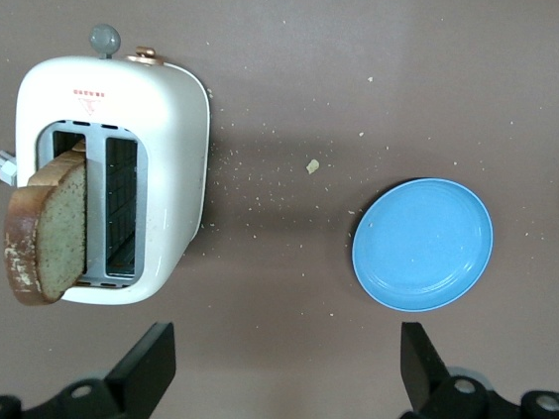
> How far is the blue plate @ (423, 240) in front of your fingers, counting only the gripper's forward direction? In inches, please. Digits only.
14.7
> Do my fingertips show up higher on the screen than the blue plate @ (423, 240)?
nope
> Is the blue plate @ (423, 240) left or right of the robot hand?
right
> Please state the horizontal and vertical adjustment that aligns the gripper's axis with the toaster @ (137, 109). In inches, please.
left: 5.2, up: 4.4
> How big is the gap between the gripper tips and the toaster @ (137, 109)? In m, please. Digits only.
0.232
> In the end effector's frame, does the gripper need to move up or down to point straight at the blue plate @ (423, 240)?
down
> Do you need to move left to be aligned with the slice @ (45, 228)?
yep
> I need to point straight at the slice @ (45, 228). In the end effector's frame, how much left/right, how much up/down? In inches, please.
left: 7.1, up: 0.9
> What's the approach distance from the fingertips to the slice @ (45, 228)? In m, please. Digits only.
0.106
